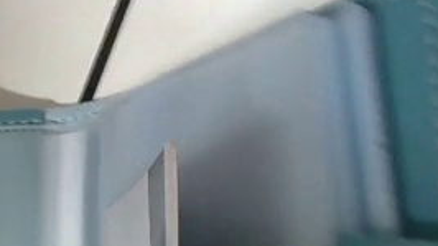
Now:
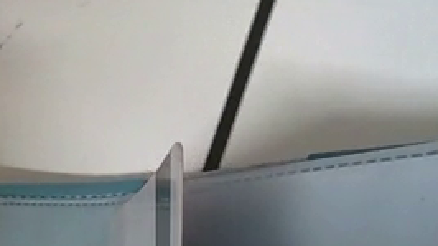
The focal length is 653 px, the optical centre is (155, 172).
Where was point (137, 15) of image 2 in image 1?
out of view
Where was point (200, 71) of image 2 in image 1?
out of view
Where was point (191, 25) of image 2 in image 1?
out of view
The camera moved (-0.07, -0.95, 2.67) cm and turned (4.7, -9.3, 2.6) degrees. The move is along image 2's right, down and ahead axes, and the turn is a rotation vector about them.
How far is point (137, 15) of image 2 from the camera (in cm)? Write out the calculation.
Same point in image 1: out of view, so can't triangulate
Estimated depth ~ 15.3 cm
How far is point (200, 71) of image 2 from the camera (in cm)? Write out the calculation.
Same point in image 1: out of view, so can't triangulate
Estimated depth ~ 13.7 cm
